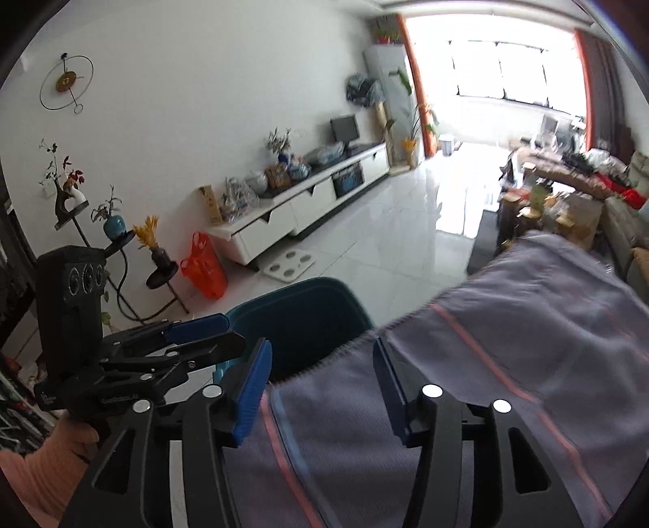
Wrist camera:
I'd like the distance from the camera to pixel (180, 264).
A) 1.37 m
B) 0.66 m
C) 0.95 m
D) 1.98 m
A
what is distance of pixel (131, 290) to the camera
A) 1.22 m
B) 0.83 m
A
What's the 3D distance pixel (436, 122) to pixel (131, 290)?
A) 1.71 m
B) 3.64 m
B
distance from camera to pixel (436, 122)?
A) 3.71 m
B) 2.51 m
B
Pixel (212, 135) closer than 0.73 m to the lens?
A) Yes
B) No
B
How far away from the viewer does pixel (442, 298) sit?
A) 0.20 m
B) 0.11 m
A
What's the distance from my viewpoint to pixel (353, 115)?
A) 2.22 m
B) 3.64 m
A
